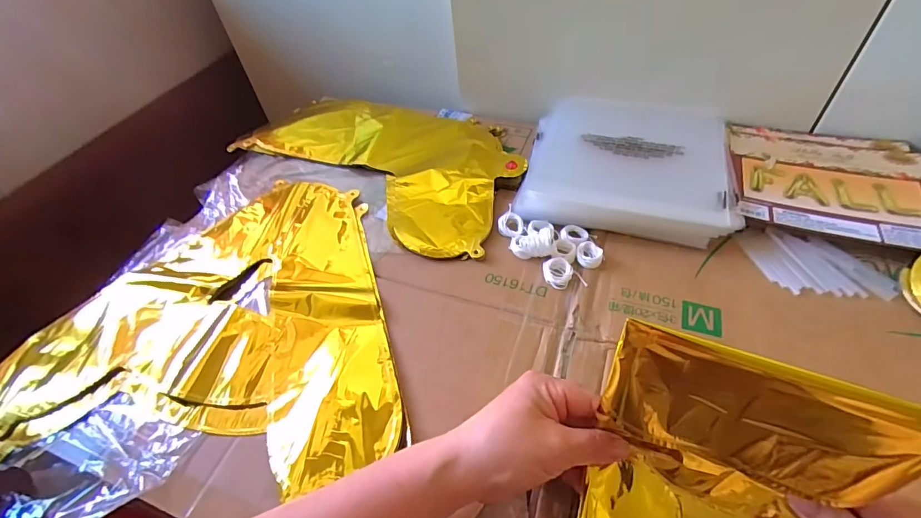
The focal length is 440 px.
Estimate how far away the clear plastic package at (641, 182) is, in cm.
54.3
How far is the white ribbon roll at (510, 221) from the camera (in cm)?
48.5
